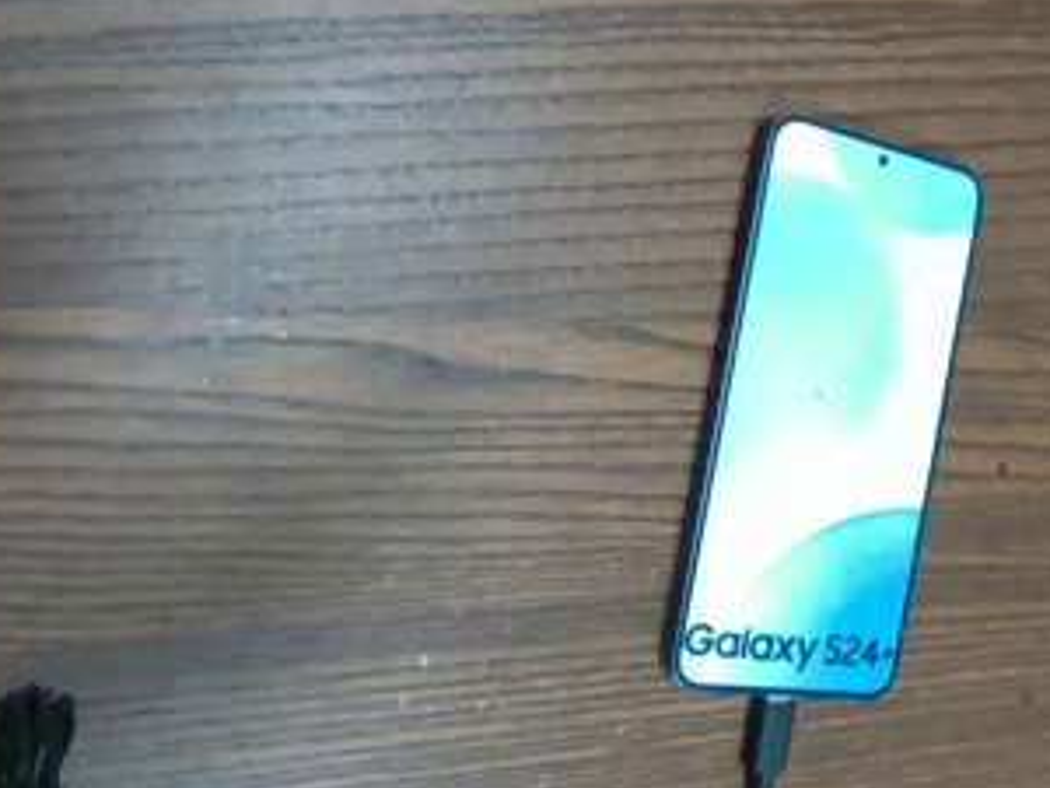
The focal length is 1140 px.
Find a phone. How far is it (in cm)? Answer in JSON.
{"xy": [806, 534], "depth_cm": 31.7}
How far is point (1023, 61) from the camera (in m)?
0.350
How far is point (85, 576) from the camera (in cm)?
24.8
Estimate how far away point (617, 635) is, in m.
0.304
